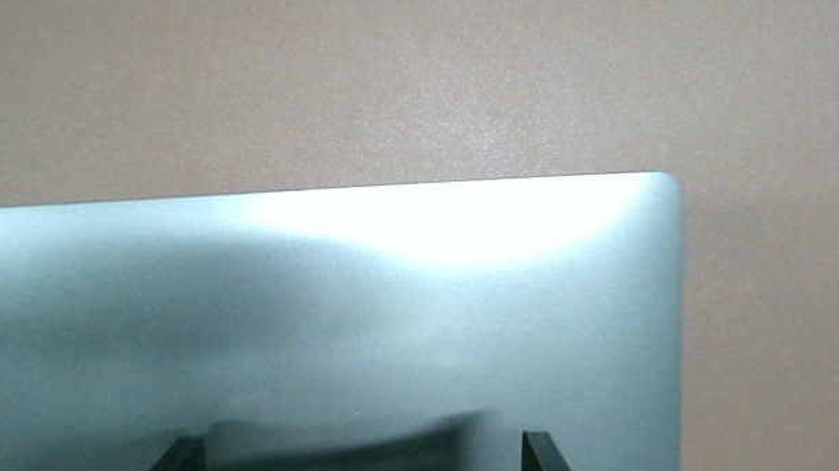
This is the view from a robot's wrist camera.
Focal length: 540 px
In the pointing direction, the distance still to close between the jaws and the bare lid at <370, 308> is 0.015 m.
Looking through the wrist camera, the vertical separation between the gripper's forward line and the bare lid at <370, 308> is 0.040 m up.
